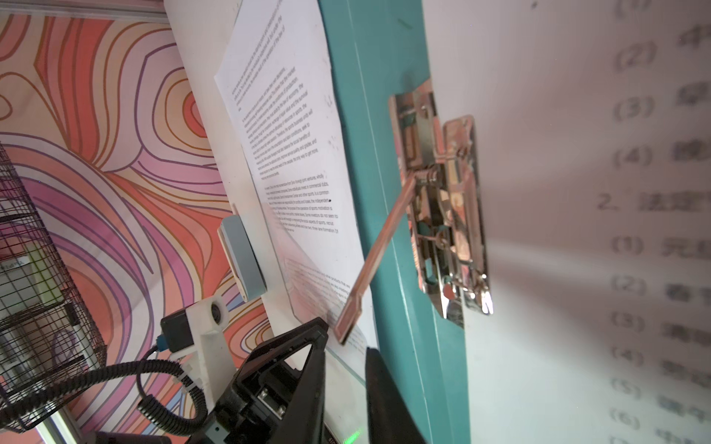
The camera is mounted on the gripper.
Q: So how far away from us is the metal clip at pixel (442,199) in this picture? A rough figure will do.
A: 9 cm
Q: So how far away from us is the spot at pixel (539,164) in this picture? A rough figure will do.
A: 7 cm
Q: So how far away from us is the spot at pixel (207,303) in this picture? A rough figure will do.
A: 23 cm
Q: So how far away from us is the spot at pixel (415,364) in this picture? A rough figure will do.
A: 15 cm
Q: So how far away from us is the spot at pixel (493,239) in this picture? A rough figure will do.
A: 9 cm
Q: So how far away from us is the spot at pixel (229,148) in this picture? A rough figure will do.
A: 37 cm
